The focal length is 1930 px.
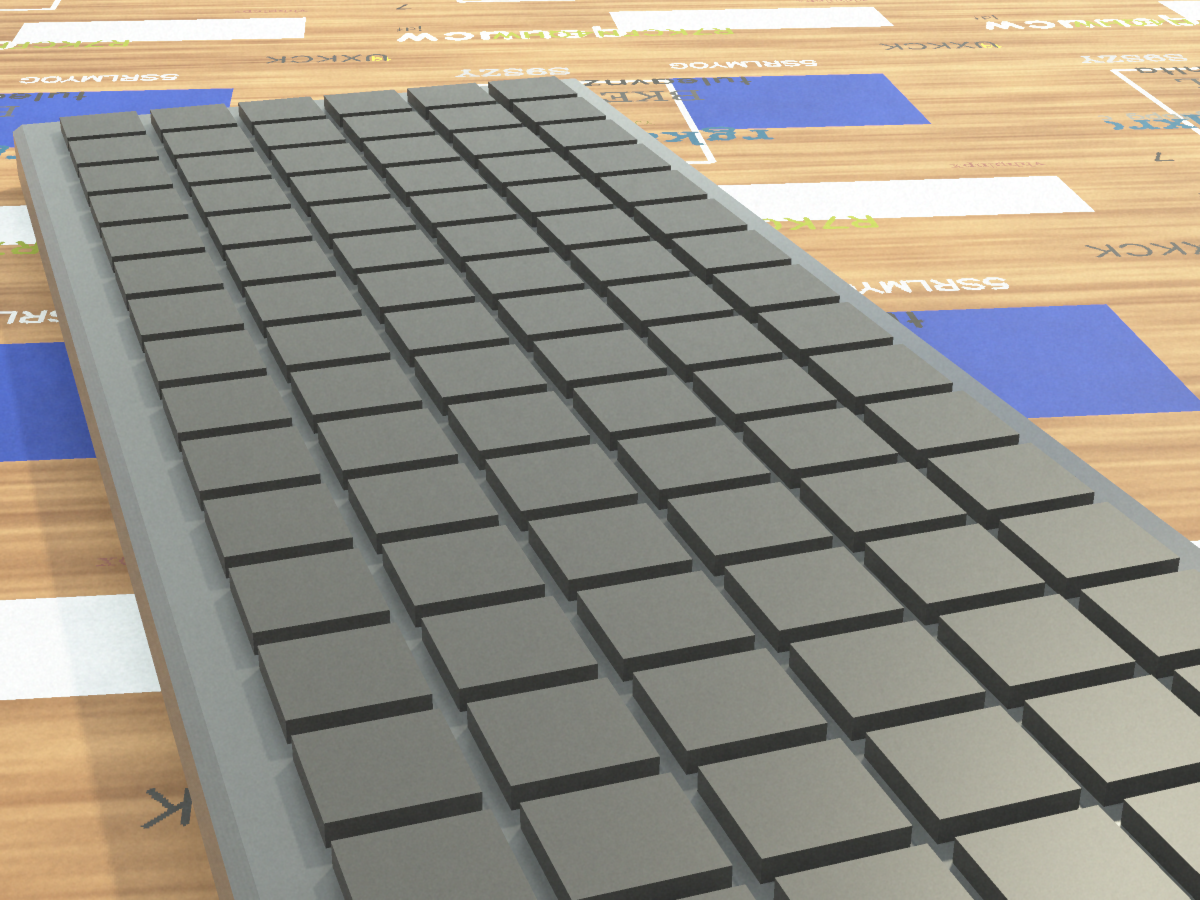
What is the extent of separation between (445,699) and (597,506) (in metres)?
0.05

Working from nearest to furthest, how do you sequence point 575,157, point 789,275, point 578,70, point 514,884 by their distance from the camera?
point 514,884, point 789,275, point 575,157, point 578,70

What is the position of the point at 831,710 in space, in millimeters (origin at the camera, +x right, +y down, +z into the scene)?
(25, 28, 211)

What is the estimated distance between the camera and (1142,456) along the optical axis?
11.95 inches

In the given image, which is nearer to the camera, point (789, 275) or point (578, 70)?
point (789, 275)

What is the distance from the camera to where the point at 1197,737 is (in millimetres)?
203

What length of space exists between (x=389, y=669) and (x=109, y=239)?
0.509 feet

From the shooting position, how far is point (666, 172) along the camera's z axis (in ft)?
1.24

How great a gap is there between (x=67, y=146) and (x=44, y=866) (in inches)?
8.88

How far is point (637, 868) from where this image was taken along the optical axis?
0.18 meters

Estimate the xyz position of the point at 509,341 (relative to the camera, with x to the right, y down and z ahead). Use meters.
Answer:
(-0.014, -0.017, 0.308)

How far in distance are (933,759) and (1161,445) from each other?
0.413 feet

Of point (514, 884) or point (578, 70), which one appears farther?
point (578, 70)

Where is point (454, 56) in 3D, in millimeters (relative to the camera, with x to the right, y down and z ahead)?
(-40, -108, 530)

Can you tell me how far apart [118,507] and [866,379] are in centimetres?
10.9

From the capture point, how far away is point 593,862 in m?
0.18

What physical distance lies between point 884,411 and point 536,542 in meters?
0.06

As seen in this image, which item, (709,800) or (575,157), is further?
(575,157)

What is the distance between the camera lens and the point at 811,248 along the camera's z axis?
15.37 inches

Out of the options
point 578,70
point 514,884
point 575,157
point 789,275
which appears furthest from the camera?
point 578,70

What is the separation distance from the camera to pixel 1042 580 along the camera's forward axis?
233 millimetres

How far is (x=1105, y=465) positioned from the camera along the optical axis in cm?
30.0

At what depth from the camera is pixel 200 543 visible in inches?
9.68
